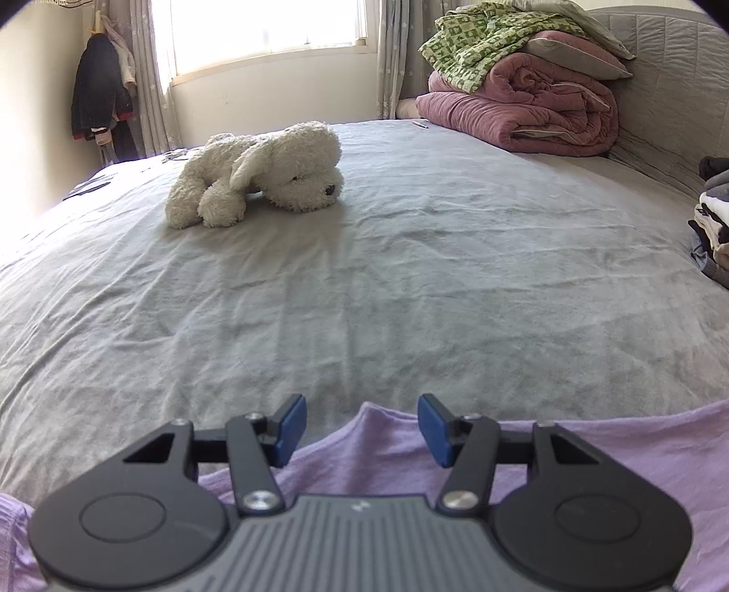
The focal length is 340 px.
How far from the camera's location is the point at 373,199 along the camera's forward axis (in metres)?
0.452

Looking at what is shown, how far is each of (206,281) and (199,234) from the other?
13.1 cm

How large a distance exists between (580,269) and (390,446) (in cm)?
27.4

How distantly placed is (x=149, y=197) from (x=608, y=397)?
83.9cm

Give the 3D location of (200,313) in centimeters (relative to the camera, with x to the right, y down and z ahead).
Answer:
(-13.3, -0.6, 26.3)

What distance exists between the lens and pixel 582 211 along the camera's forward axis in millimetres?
423

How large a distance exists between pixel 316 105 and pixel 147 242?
6.885ft

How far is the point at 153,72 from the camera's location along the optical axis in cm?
147.0

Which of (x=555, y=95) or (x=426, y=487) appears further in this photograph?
(x=555, y=95)

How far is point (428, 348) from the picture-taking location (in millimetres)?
221

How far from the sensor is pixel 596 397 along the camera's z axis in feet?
0.576

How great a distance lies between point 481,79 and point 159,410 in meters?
1.015

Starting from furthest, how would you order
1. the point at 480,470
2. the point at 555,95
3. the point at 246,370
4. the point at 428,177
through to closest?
the point at 555,95 > the point at 428,177 > the point at 246,370 > the point at 480,470

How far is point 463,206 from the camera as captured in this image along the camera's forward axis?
423mm

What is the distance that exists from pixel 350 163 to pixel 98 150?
7.401ft

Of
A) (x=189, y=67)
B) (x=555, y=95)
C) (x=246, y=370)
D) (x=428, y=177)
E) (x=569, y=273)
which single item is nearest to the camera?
(x=246, y=370)

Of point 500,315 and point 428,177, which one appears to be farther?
point 428,177

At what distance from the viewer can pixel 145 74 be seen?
145.8 cm

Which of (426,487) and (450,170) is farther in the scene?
(450,170)

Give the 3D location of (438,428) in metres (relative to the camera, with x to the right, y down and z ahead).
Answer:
(0.027, 0.038, 0.113)

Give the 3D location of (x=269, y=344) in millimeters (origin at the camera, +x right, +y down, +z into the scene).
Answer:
(-63, 16, 230)

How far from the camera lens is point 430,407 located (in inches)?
5.03

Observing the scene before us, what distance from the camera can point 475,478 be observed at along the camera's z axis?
0.068 m
